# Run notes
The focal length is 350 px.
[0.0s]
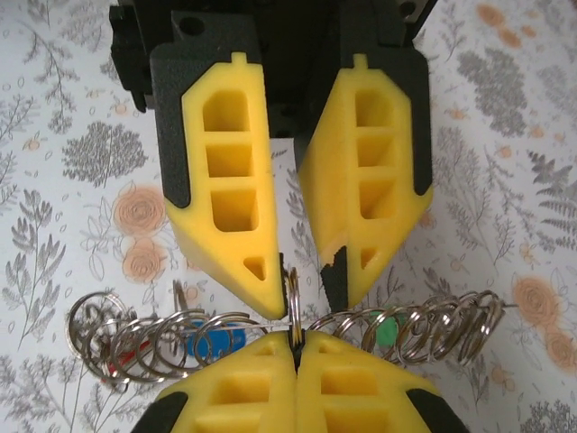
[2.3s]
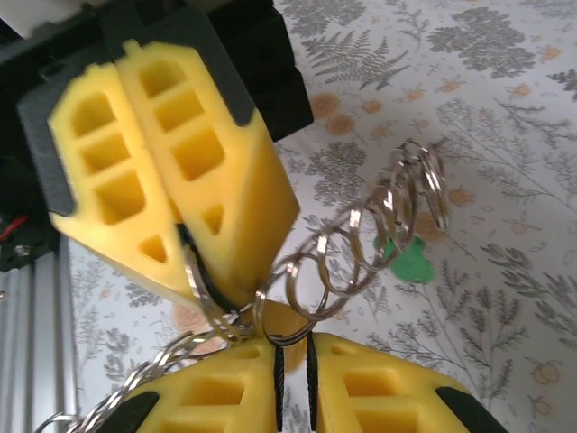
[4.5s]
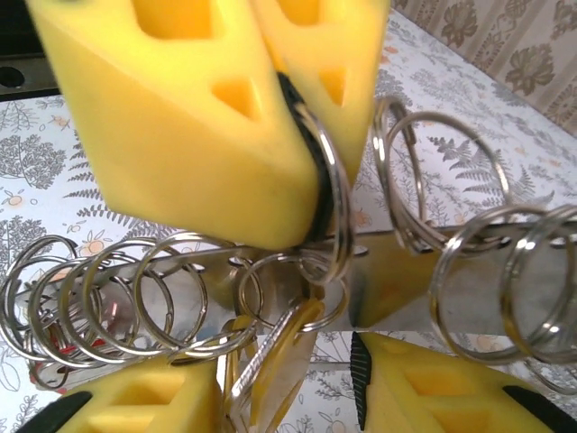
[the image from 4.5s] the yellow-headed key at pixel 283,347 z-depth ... 8.3 cm
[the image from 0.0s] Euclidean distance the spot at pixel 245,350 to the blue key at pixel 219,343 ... 16.0 cm
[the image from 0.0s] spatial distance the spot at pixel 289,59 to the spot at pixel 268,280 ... 7.2 cm
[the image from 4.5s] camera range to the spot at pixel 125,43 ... 3.9 cm
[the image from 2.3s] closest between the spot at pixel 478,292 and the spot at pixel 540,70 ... The spot at pixel 478,292
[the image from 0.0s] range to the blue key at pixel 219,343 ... 22.7 cm
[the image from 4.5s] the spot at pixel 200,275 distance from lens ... 9.6 cm
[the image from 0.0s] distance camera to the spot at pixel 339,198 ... 9.8 cm
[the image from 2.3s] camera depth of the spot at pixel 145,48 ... 8.6 cm
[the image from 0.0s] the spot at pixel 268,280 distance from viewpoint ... 8.4 cm
